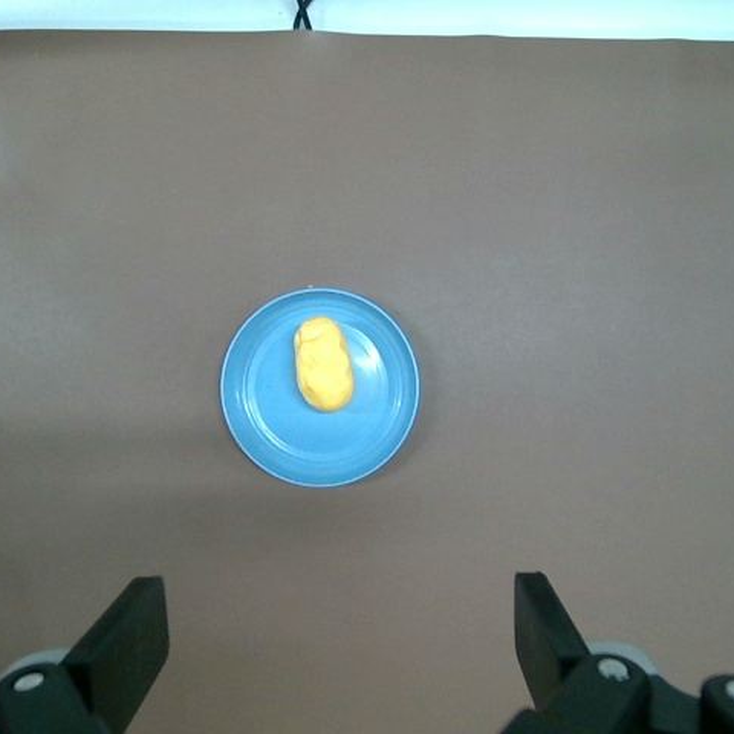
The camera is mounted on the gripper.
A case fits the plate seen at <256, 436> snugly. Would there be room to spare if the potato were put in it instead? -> Yes.
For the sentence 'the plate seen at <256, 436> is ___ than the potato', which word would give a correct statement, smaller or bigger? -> Bigger.
